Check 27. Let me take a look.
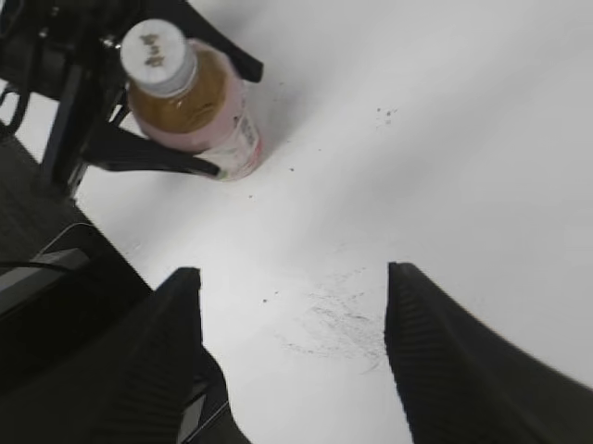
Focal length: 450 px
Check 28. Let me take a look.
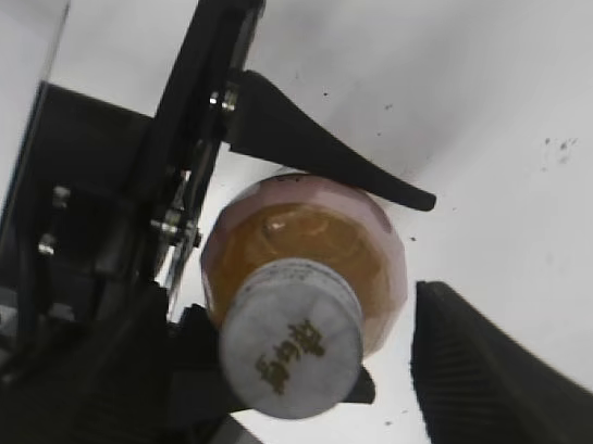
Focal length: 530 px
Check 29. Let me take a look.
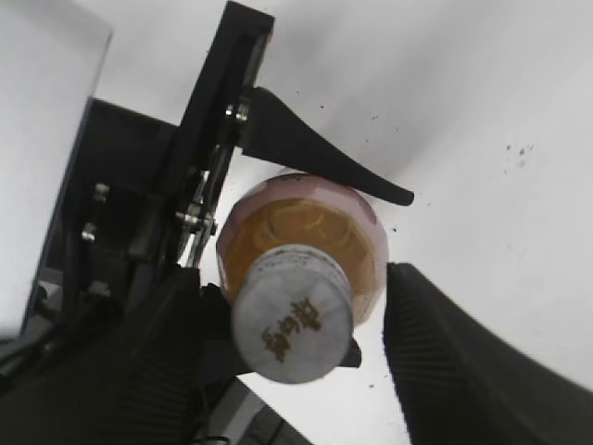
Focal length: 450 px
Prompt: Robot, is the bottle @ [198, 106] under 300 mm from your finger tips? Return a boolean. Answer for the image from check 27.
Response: true

